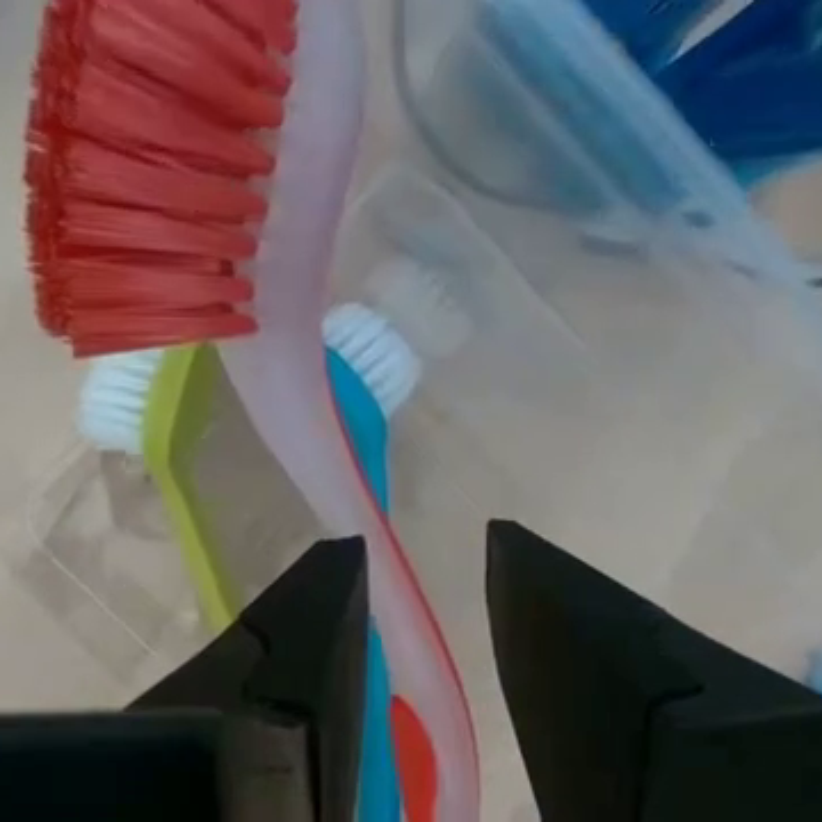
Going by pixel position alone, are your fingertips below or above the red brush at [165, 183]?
below
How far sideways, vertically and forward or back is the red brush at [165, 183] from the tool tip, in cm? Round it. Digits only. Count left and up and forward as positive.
(4, 5, 1)
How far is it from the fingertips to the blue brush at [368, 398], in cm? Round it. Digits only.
10
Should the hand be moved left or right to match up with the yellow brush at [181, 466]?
left
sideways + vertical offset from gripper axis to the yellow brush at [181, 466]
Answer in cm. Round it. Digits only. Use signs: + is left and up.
(6, -4)
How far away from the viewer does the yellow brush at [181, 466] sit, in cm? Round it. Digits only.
23
